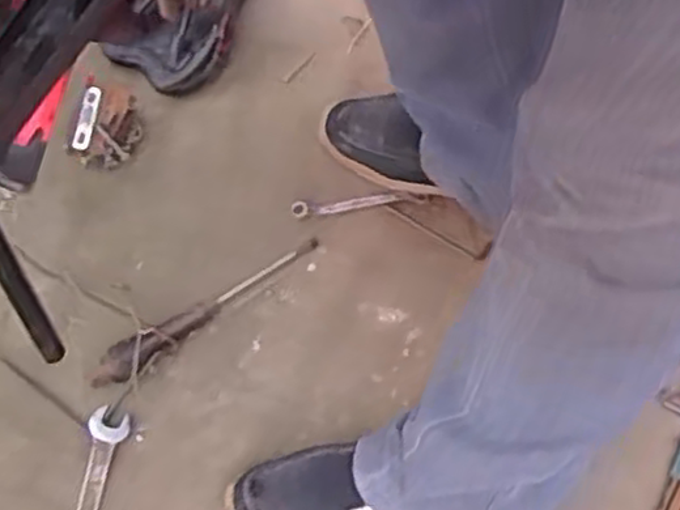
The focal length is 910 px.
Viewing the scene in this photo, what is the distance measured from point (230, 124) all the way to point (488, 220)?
0.273m

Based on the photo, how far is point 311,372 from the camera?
84.3 centimetres

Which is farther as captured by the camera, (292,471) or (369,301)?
(369,301)

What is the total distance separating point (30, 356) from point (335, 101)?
1.261 ft

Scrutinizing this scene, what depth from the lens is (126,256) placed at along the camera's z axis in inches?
33.61

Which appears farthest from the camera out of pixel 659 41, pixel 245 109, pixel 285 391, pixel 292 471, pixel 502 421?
pixel 245 109

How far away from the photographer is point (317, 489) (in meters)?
0.739

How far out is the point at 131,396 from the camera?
81.1 cm

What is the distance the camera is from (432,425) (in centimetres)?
62.3

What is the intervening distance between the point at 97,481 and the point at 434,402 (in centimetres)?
32.4

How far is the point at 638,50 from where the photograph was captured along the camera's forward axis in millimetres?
384

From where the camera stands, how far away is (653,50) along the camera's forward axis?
0.379 metres

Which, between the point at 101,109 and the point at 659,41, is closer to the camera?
the point at 659,41

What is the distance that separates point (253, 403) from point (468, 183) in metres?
0.284

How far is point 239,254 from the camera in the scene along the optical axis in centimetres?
87.1

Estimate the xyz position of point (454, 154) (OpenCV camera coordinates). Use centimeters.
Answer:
(10.6, -9.3, 83.3)

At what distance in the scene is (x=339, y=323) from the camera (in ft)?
2.834

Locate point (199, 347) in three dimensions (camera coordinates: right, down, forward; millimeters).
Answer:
(-129, 84, 843)

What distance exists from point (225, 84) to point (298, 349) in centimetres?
28.2

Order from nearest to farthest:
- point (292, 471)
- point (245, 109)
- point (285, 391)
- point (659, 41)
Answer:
point (659, 41)
point (292, 471)
point (285, 391)
point (245, 109)

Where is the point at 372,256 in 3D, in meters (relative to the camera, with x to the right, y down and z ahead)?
(0.032, 0.002, 0.891)
